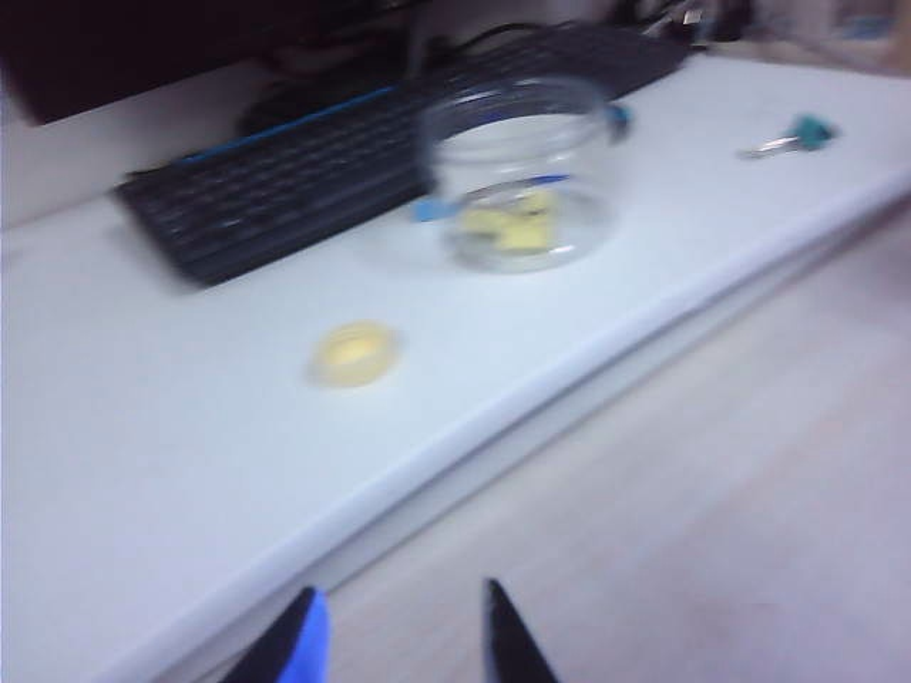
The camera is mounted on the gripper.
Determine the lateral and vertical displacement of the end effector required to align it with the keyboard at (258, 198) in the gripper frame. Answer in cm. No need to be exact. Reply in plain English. The alignment correction needed for the keyboard at (258, 198) in the end effector's frame is 12 centimeters left and 4 centimeters down.
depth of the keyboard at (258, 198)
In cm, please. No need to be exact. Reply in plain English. The keyboard at (258, 198) has a depth from the camera of 40 centimeters.
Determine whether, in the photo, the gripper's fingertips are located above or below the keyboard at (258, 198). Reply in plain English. In the photo, the gripper's fingertips are below the keyboard at (258, 198).
